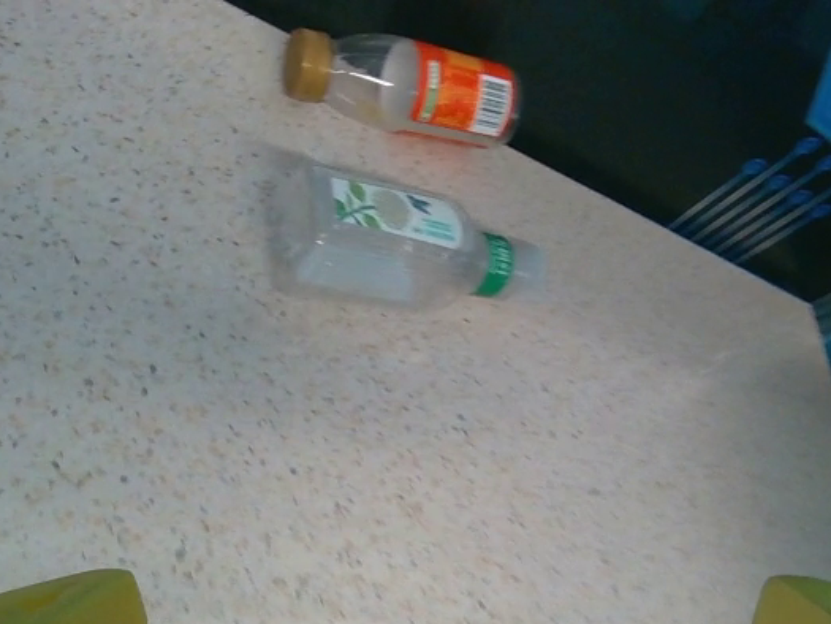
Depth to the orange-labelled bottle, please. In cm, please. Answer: 38.8
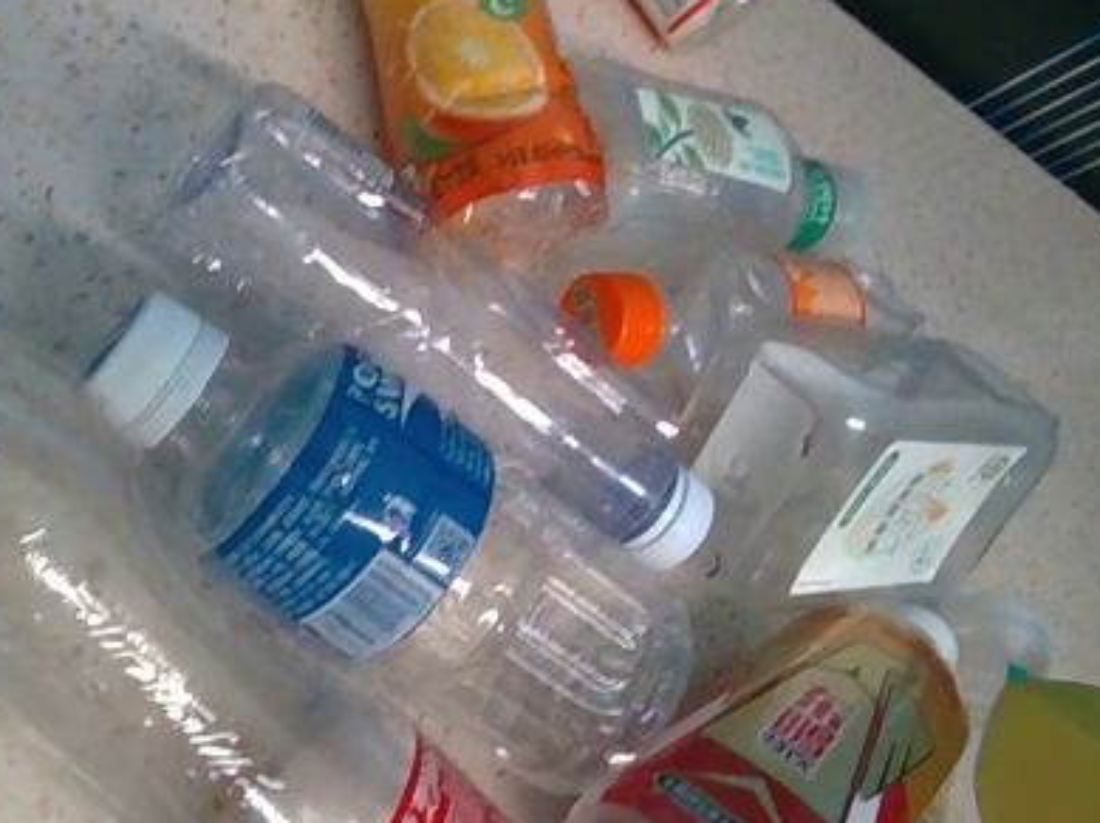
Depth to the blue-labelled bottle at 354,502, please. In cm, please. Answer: 23.5
